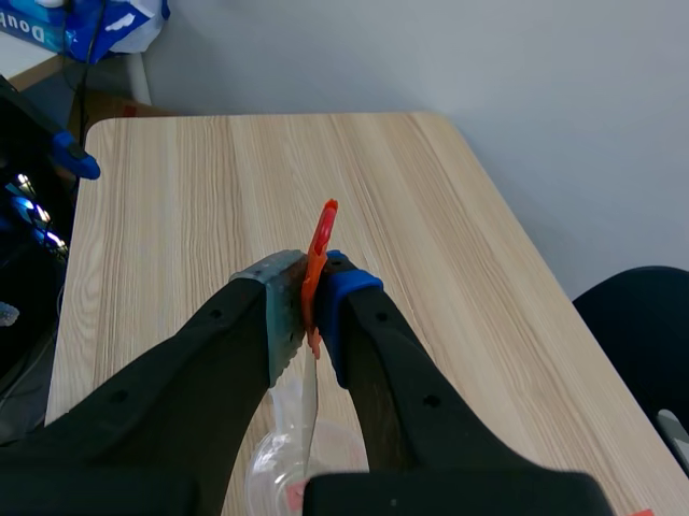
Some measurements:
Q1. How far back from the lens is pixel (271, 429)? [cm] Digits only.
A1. 39.4

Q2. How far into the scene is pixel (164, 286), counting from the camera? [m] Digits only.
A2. 0.467

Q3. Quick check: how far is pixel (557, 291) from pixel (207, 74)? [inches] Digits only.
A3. 30.0

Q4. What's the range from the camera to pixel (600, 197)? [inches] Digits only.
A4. 30.3

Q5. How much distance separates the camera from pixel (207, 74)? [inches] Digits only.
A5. 33.4

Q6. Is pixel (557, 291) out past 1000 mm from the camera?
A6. no

